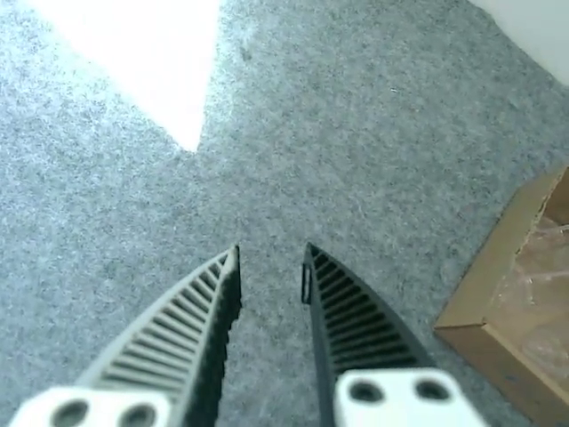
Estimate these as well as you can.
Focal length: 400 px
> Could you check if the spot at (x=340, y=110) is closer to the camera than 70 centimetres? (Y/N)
Y.
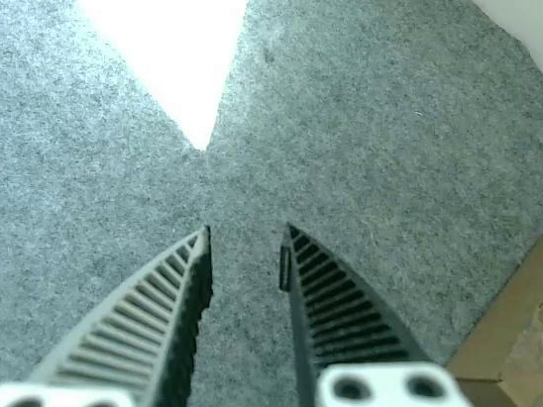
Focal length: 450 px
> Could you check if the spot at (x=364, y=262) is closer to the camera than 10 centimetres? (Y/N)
N.
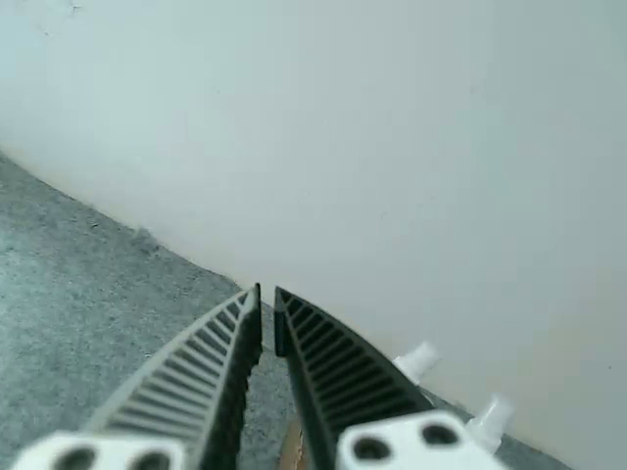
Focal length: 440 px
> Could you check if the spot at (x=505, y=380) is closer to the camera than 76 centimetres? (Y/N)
Y.
